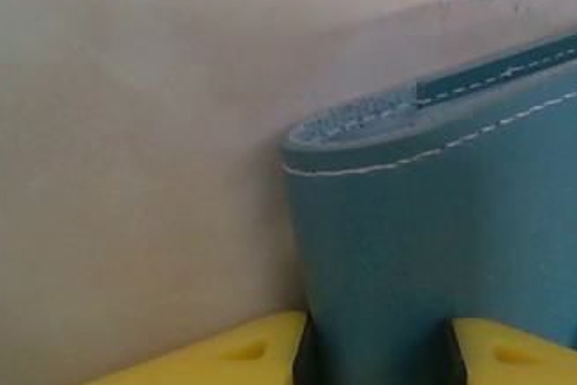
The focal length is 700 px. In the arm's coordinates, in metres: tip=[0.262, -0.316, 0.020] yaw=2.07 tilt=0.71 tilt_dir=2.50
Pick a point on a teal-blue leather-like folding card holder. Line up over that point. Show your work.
Teal-blue leather-like folding card holder: pixel (519, 188)
Going straight down, the gripper lands at: (382, 351)
Error right in the image ≈ 0.016 m
Error up in the image ≈ 0.022 m
Image right, in the arm's axes = (cos(yaw), sin(yaw)) = (cos(2.07), sin(2.07)) = (-0.479, 0.878)
Image up, in the arm's axes = (-sin(yaw), cos(yaw)) = (-0.878, -0.479)
Move = error right * image right + error up * image up = 0.016 * (-0.479, 0.878) + 0.022 * (-0.878, -0.479) = (-0.027, 0.004) m
New position = tip + move = (0.262, -0.316) + (-0.027, 0.004) = (0.235, -0.312) m
Distance to move = sqrt((-0.027)^2 + 0.004^2) = 0.027 m
Lined up before the move (within 0.02 m)? 0.027 >= 0.02, so no
